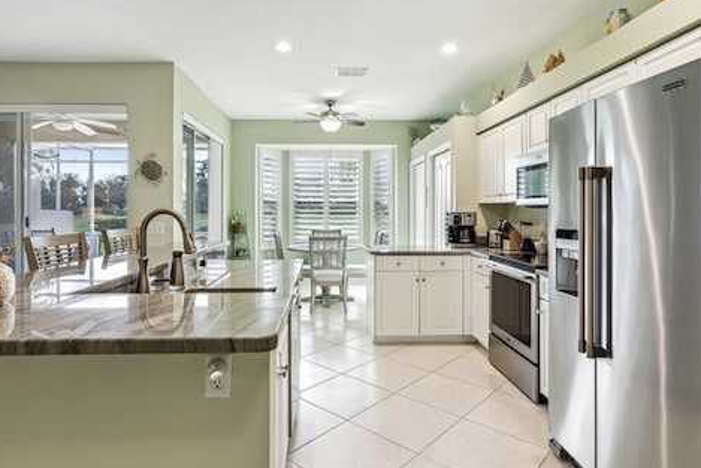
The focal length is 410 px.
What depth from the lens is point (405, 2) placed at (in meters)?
2.68

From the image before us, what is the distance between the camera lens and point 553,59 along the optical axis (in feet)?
10.1

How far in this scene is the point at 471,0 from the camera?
266cm

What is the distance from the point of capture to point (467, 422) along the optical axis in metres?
2.47

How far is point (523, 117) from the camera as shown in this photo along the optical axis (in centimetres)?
342

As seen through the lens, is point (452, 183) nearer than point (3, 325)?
No

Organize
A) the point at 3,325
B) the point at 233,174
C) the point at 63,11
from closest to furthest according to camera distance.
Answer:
1. the point at 3,325
2. the point at 63,11
3. the point at 233,174

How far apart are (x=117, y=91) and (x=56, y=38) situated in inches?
26.2

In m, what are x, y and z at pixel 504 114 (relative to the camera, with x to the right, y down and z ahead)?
(1.40, -1.10, 3.70)

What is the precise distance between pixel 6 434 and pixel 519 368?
279cm

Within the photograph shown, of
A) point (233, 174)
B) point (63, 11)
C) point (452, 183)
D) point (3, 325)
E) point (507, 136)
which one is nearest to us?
point (3, 325)

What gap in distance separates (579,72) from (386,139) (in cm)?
382

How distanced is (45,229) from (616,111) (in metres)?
4.80

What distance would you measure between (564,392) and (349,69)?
3.25 meters

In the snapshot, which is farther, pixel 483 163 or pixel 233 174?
pixel 233 174

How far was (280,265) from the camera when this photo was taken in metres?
2.51

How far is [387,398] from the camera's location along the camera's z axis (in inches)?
109

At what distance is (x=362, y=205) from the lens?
22.4 feet

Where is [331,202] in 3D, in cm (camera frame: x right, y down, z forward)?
(-33, -54, 680)

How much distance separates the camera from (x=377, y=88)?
4645 mm

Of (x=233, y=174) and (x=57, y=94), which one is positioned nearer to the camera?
(x=57, y=94)

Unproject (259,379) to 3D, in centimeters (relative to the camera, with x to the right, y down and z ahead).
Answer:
(-24, 38, 108)

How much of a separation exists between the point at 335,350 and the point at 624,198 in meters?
2.69
